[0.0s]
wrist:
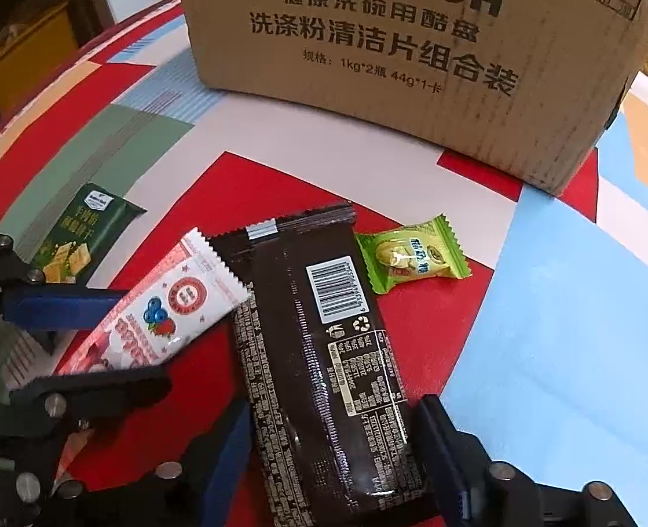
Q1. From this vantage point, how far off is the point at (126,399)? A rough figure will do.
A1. 100 millimeters.

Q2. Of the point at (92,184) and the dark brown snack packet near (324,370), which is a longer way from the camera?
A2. The point at (92,184).

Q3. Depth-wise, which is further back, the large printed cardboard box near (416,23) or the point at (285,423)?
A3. The large printed cardboard box near (416,23).

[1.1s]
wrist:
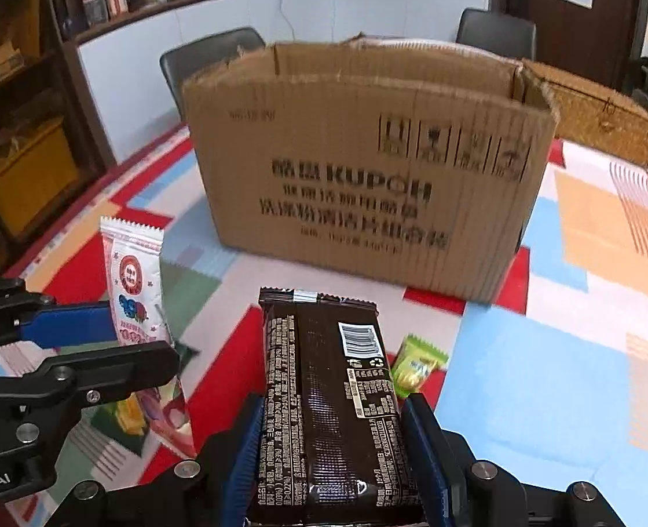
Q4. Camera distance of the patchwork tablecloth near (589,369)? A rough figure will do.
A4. 200 millimeters.

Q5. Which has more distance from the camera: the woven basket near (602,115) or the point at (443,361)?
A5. The woven basket near (602,115).

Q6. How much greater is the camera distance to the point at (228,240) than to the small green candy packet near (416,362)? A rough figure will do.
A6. 90 millimeters.

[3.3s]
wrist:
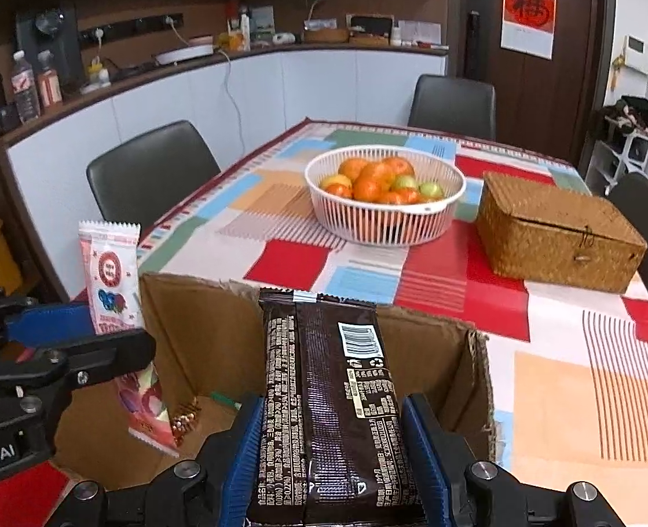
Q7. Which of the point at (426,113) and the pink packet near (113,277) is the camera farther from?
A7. The point at (426,113).

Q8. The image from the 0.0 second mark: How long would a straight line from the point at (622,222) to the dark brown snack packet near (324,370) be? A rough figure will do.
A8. 196 millimeters.

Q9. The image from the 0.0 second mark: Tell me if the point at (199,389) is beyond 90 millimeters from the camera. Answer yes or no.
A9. Yes.

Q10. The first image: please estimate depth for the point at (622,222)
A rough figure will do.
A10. 158 millimeters.

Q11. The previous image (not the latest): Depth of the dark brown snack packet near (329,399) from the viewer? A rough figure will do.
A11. 116 millimeters.

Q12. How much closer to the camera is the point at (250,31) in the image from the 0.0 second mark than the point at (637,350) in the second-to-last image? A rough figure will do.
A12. 41 millimeters.

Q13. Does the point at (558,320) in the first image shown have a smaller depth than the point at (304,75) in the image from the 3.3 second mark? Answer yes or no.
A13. Yes.

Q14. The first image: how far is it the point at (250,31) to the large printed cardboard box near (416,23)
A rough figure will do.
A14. 90 millimeters.

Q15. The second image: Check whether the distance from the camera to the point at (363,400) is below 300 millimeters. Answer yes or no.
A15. Yes.

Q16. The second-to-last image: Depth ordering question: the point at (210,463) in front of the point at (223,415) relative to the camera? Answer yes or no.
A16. Yes.

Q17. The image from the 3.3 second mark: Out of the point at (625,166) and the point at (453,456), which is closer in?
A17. The point at (453,456).

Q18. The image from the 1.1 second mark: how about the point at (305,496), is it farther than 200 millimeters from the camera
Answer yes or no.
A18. No.

